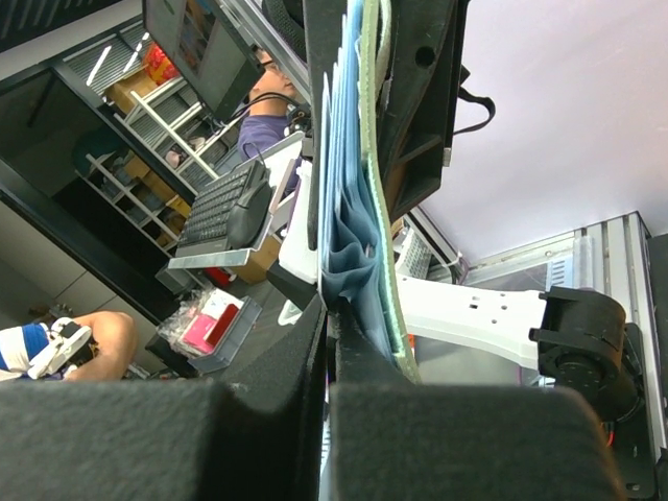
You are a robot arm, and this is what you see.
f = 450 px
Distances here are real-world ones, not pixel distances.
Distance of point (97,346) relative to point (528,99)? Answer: 1.01 m
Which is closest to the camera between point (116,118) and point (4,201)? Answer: point (4,201)
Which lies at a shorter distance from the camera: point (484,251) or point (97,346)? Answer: point (484,251)
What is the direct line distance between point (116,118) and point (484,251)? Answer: 4.27 m
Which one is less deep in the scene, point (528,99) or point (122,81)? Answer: point (528,99)
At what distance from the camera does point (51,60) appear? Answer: 3.93 m
